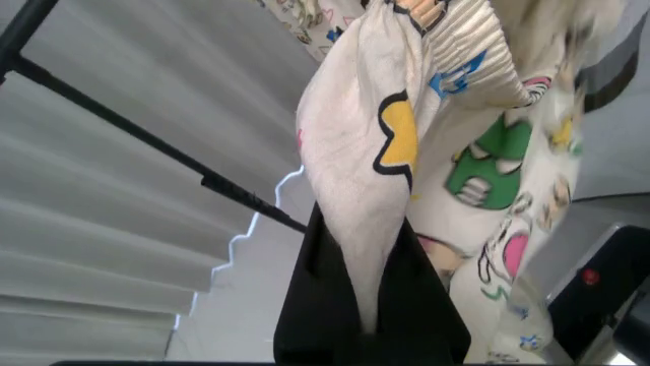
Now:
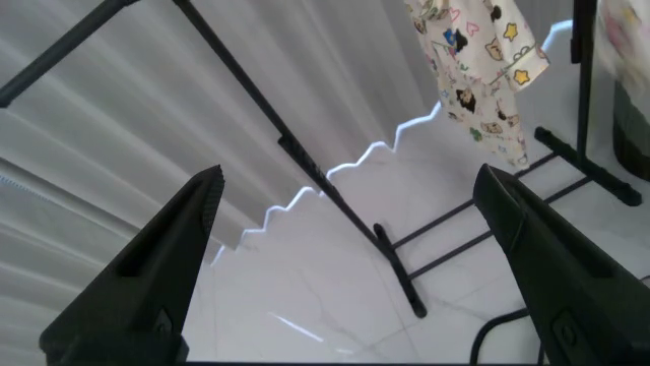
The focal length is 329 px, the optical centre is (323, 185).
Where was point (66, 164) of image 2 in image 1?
out of view
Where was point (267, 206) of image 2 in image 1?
[229, 239]
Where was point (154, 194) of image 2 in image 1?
[106, 266]
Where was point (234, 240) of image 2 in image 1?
[205, 283]
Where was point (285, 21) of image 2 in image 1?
[184, 58]
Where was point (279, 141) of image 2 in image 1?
[203, 182]
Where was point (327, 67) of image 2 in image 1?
[241, 90]
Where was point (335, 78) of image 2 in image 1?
[253, 98]
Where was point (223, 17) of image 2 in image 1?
[118, 71]
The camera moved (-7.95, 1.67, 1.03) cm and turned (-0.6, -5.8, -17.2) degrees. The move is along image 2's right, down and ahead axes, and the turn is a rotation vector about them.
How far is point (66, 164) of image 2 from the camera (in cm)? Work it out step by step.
In image 1: out of view, so can't triangulate
Depth by eye: about 118.2 cm
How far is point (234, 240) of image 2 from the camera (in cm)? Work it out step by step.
In image 1: (205, 283)
Lens distortion: small
Without the rotation = (205, 283) rotated by (0.6, 5.8, 17.2) degrees = (219, 243)
Parallax in x = 219 - 234 = -15 px
Pixels from centre = 219 - 323 = -104 px
Depth = (focal length * move right - pixels from centre * move ahead) / parallax = (329 * (-7.95) - (-104) * 1.03) / (-15) = (-2615.55 - (-107.12)) / (-15) = -2508.43 / (-15) = 167.2 cm
